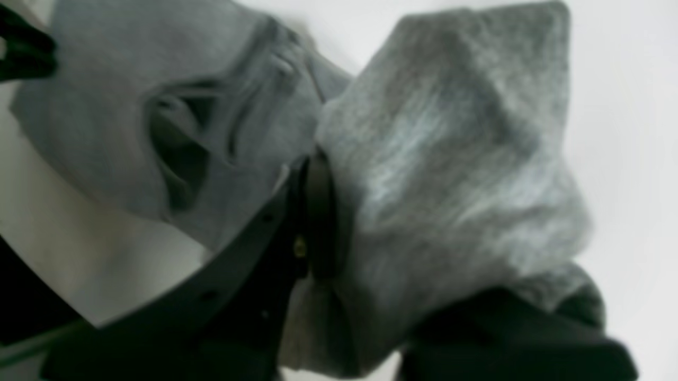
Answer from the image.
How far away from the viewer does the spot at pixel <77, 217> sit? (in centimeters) 25cm.
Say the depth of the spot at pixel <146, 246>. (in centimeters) 24cm.
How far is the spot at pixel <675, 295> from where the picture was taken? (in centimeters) 21cm.
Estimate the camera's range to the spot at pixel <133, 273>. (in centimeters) 24cm.
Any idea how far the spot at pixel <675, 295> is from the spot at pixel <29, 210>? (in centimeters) 52cm.
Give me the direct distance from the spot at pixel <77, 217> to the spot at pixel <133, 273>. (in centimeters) 7cm.
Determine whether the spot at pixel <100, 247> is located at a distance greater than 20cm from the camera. Yes.
